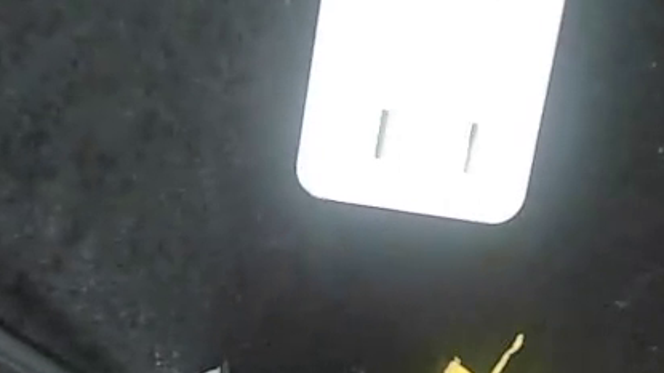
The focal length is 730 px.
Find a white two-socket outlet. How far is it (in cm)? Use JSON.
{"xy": [440, 13], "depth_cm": 9.3}
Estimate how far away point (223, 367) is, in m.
0.121
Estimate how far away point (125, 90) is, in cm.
11.0
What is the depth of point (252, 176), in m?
0.115
